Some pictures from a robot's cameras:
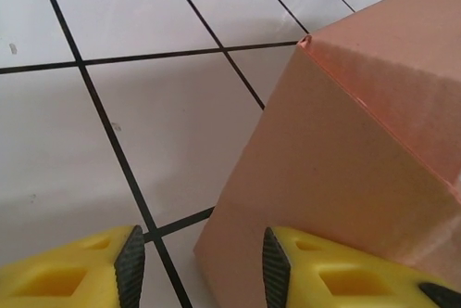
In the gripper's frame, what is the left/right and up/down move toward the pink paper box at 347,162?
3 centimetres right and 3 centimetres up

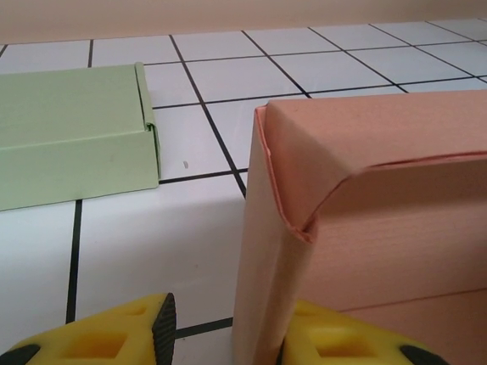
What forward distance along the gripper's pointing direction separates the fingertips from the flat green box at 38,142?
approx. 10 centimetres

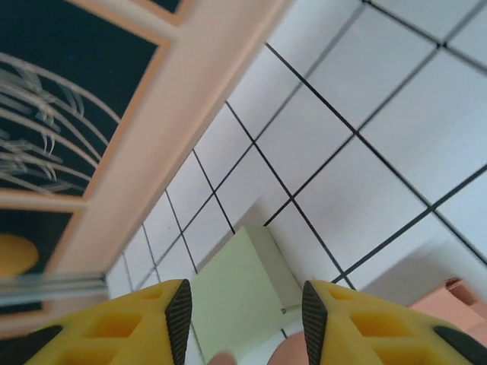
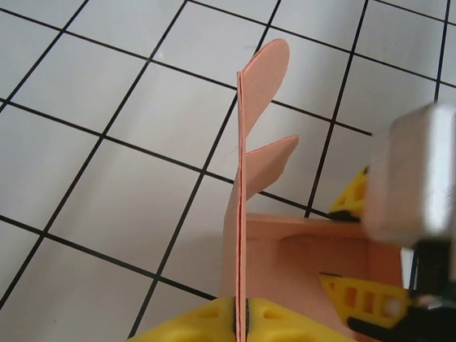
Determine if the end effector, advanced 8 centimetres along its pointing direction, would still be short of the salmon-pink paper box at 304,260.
yes

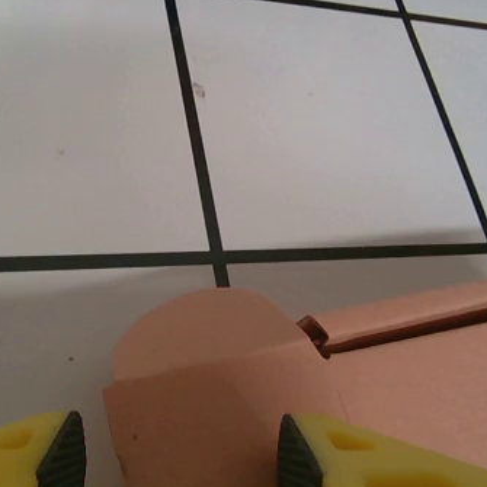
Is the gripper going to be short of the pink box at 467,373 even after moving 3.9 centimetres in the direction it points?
no

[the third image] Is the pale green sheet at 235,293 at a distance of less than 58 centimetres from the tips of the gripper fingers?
yes

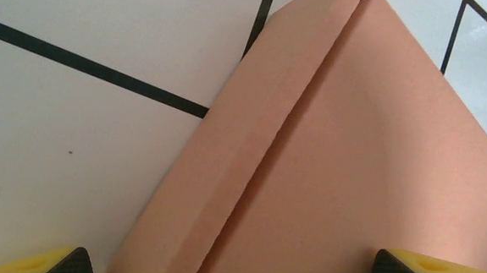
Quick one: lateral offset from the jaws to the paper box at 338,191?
3 centimetres right

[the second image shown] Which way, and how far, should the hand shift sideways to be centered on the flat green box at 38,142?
9 centimetres left

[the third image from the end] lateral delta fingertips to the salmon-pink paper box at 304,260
5 centimetres right

